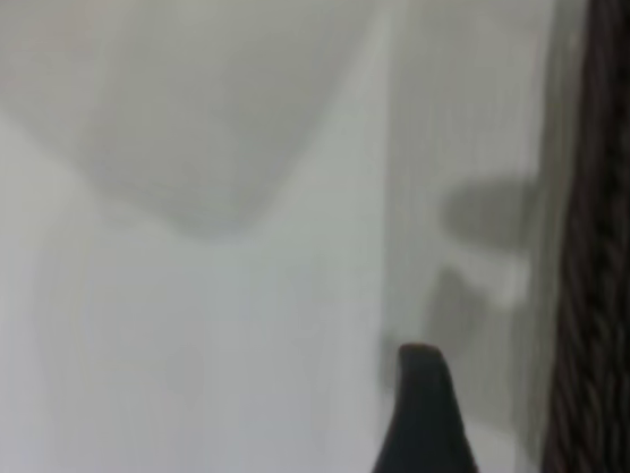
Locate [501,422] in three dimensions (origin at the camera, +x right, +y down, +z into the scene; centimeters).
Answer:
(7.0, 7.0, 26.3)

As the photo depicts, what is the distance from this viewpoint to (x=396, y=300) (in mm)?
266

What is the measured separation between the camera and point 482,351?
260mm

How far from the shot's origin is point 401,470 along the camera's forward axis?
9.1cm

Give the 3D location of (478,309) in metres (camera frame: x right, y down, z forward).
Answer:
(0.061, 0.027, 0.258)

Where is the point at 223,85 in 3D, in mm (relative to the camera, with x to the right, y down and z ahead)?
(-36, -60, 275)

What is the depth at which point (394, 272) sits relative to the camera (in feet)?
0.871

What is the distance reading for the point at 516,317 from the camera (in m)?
0.255

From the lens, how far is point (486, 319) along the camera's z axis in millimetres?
258

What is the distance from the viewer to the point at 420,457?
0.094 m

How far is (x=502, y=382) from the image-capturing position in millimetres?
261

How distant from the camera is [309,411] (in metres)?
0.282
